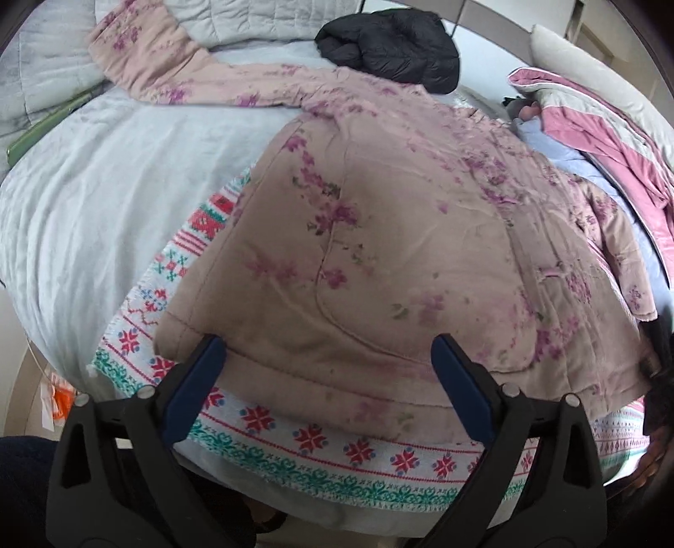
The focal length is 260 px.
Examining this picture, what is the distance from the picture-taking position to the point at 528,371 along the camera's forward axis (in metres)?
0.131

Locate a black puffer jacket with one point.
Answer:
(391, 46)

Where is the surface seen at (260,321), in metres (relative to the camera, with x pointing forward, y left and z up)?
(0.123, 0.034, -0.026)

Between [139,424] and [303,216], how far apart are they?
14.2 cm

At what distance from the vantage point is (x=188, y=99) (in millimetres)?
283

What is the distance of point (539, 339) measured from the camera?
144 mm

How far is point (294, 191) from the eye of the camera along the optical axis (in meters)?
0.168

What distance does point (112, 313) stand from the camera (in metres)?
0.123

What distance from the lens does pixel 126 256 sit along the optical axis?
0.147 m

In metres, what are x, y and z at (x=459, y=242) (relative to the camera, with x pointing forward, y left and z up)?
(0.176, -0.099, 0.021)

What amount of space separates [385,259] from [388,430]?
0.102m

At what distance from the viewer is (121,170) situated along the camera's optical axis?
0.615 feet

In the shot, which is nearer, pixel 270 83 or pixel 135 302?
pixel 135 302

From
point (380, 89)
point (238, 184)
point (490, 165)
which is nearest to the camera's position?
point (238, 184)

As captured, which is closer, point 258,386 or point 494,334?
point 258,386

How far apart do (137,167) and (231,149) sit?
0.106 meters

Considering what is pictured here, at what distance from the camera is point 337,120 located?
0.777 ft

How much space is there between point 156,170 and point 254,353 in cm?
21.4
